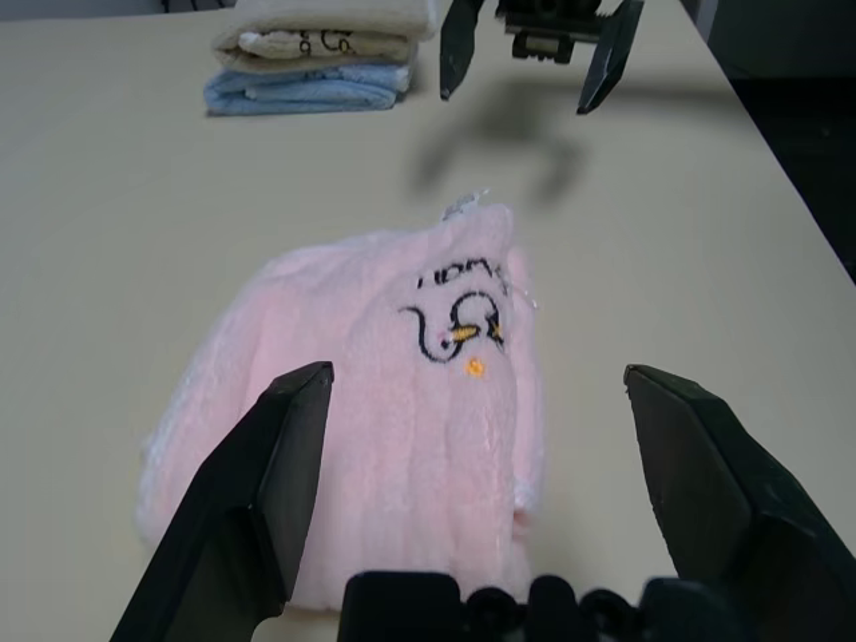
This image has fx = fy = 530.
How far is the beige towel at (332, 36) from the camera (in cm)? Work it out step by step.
Actual size ≈ 16.2 cm
Edge pixels: (220, 36), (431, 36)
Apparent size = 431 − 220 = 211 px
Depth = focal length × actual size ÷ apparent size = 530 × 16.2 ÷ 211 = 40.7 cm
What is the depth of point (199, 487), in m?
0.077
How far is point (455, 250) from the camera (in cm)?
22.5
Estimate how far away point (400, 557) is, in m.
0.154
